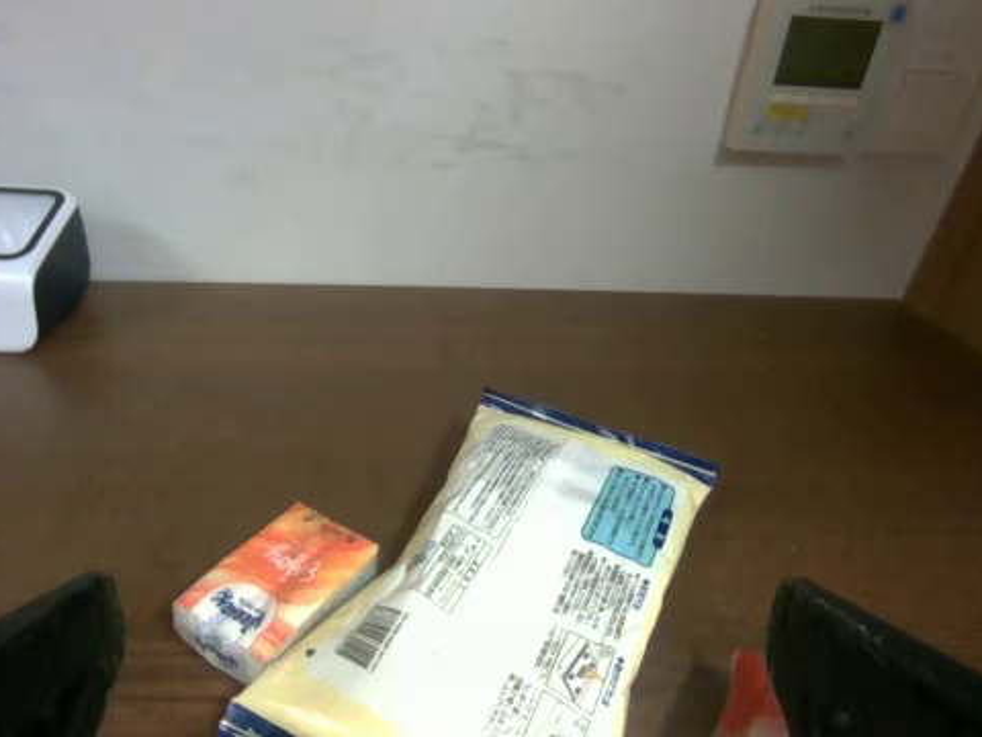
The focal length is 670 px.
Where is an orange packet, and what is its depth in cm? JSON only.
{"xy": [281, 582], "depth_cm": 27.8}
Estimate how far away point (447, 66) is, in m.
0.534
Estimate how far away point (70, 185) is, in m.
0.557
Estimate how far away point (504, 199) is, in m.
0.592
